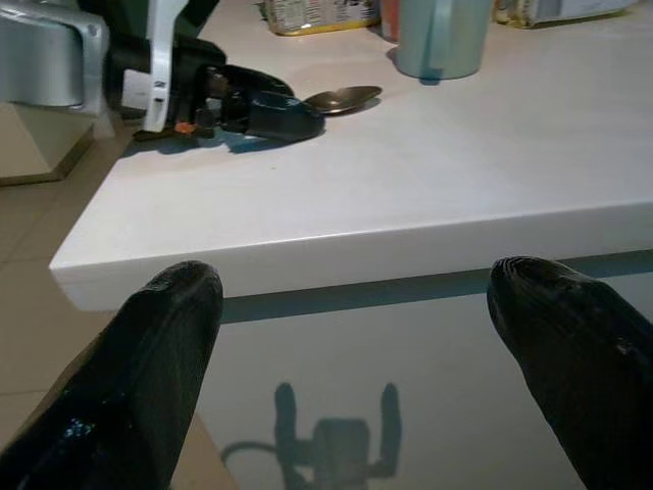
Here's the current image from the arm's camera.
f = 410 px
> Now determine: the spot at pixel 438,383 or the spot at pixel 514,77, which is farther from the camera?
spot at pixel 514,77
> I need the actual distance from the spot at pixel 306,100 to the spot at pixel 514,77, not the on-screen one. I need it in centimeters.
18.1
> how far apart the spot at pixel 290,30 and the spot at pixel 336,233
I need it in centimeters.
42.9
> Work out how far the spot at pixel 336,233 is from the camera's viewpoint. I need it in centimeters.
20.3
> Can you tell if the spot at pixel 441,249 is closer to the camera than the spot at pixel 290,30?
Yes.
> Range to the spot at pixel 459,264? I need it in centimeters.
21.7
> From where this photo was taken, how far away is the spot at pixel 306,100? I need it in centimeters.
32.9
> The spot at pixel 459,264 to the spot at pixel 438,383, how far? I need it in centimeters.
12.8
